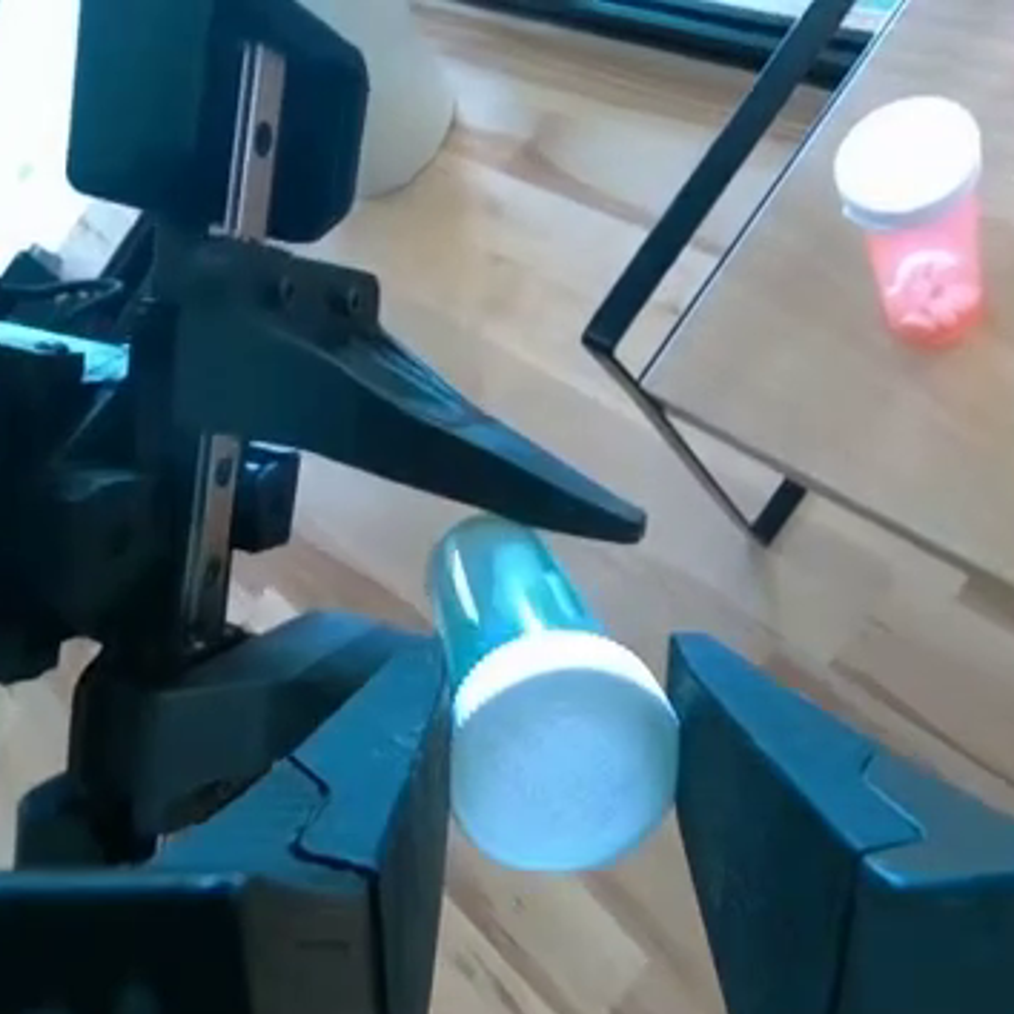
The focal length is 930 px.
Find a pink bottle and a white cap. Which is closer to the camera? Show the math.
Pink bottle: at (909, 153), depth: about 18.5 cm
White cap: at (565, 720), depth: about 9.4 cm
Compare the depths: 9.4 < 18.5
Answer: white cap
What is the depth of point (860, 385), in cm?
23.9
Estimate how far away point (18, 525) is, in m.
0.164
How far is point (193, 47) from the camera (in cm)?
15.5
